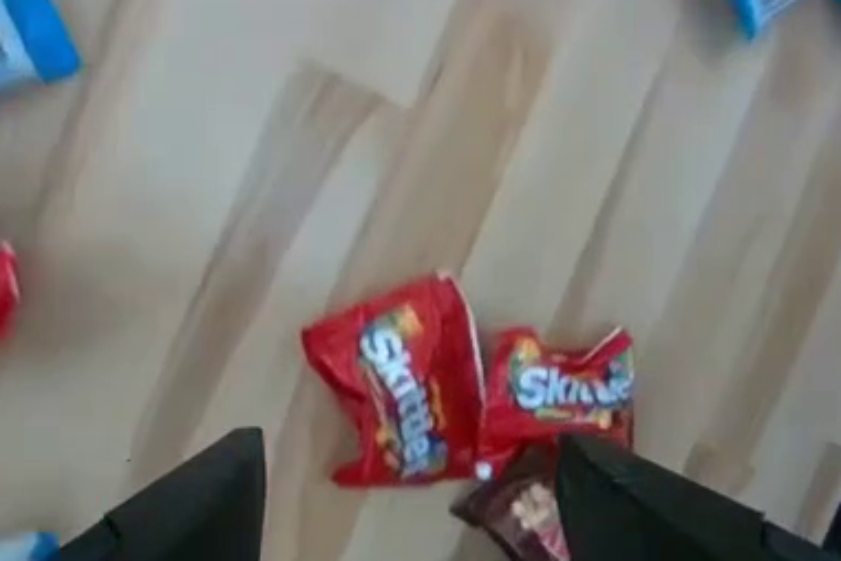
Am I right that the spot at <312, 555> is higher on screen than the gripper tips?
no
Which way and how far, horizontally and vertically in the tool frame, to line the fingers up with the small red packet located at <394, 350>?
right 0.5 cm, down 3.3 cm
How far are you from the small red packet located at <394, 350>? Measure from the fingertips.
13.7 cm
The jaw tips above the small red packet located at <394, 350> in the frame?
no
